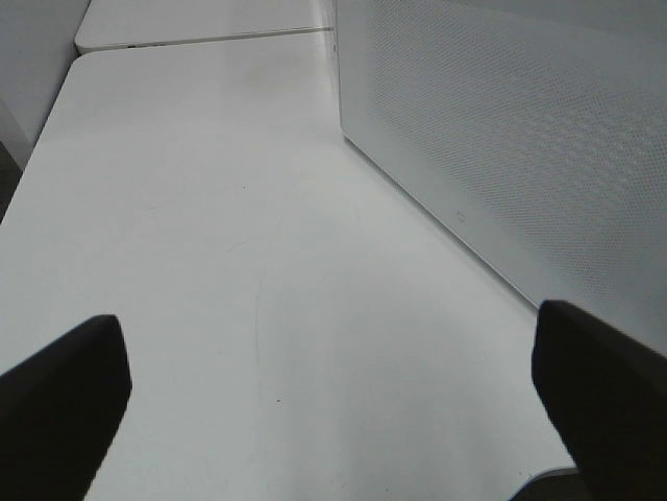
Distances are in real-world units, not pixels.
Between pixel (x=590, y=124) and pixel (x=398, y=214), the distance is 22.0 centimetres.
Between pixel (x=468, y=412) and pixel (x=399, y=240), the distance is 15.9 centimetres.
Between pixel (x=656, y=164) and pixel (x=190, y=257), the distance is 36.2 centimetres.
